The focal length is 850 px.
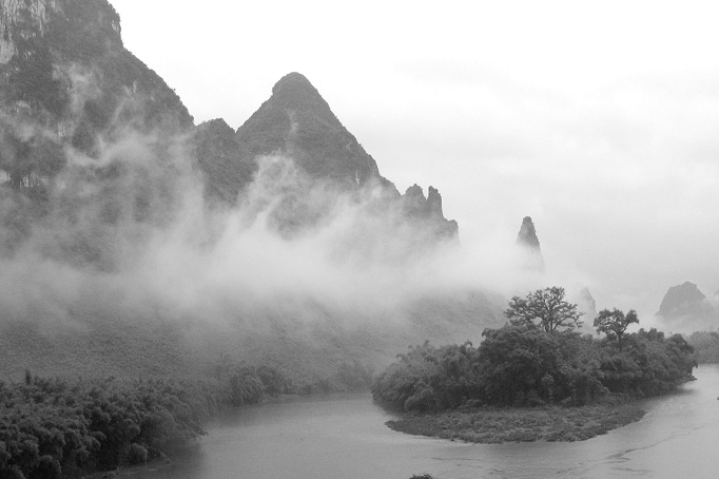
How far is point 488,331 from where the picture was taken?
62549mm

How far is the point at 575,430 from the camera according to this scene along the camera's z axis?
47.8m

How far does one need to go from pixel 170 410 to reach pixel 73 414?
380 inches

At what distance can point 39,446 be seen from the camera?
3795 centimetres

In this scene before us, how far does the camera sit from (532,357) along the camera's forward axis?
57898 mm

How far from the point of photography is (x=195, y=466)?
43970 mm

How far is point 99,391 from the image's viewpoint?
44.0 m

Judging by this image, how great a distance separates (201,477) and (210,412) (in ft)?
98.9

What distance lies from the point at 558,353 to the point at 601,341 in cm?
1254

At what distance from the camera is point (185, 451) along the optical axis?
4980 cm

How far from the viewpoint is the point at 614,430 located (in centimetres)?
4874

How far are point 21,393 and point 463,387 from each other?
30407 mm

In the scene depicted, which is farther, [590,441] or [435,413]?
[435,413]

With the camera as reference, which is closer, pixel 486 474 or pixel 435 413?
pixel 486 474

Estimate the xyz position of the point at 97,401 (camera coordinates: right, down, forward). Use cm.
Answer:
(-1321, 817, 4293)

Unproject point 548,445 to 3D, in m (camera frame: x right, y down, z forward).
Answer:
(9.85, 10.73, 44.38)

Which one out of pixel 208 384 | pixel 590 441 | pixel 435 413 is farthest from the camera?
pixel 208 384

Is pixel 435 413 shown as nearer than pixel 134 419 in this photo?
No

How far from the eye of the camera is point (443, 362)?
64.5 metres

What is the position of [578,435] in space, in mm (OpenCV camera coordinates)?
(11935, 10673, 46543)

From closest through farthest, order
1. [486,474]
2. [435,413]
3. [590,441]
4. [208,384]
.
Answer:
[486,474], [590,441], [435,413], [208,384]

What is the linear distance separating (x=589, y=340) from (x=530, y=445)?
92.5ft

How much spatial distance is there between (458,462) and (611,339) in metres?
33.8
